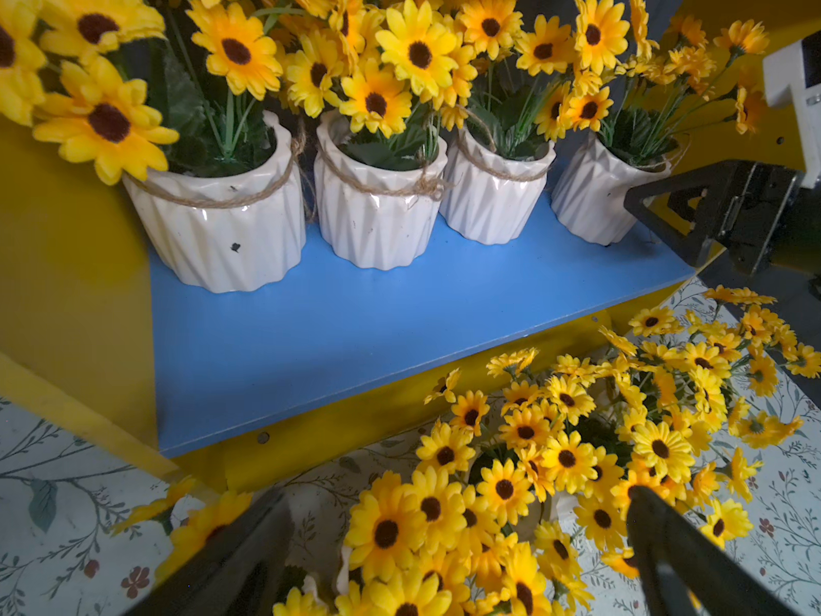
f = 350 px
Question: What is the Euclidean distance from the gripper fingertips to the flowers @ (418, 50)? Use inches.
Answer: The gap from the gripper tips to the flowers @ (418, 50) is around 7.2 inches.

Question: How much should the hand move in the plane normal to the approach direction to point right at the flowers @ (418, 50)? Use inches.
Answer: Aligning the claw with the flowers @ (418, 50) in gripper coordinates takes 0.7 inches left and 4.6 inches up.

